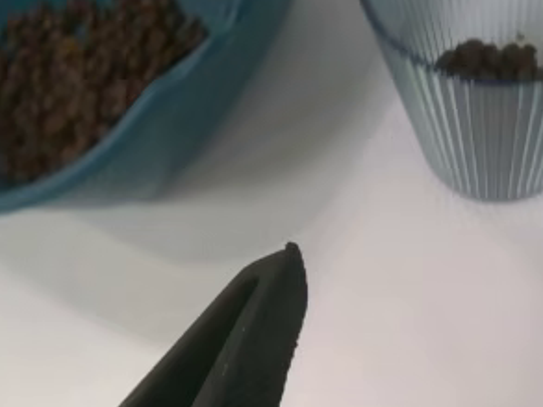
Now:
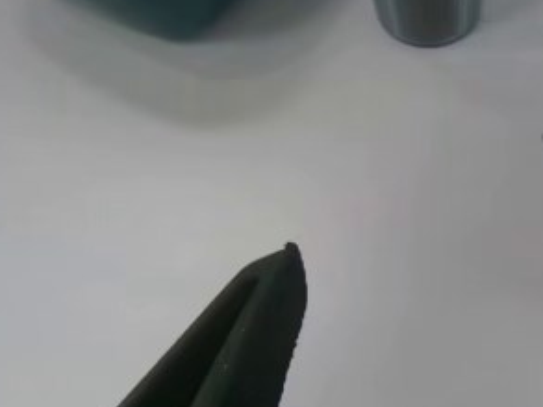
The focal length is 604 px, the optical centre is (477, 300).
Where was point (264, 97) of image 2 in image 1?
hidden
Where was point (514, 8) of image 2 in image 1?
out of view
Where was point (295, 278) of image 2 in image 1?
on the gripper
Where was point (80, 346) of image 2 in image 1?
out of view
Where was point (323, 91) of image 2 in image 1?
[345, 280]
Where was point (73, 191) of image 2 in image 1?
out of view
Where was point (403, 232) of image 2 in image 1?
out of view
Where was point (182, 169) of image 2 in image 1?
out of view
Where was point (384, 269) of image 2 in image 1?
out of view
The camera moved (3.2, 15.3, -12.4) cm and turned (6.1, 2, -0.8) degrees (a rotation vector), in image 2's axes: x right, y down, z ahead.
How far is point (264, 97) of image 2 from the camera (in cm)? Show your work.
Match in image 1: hidden, so can't triangulate
Estimated depth ≈ 38.2 cm
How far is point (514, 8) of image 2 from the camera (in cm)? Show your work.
Match in image 1: out of view, so can't triangulate
Estimated depth ≈ 41.0 cm
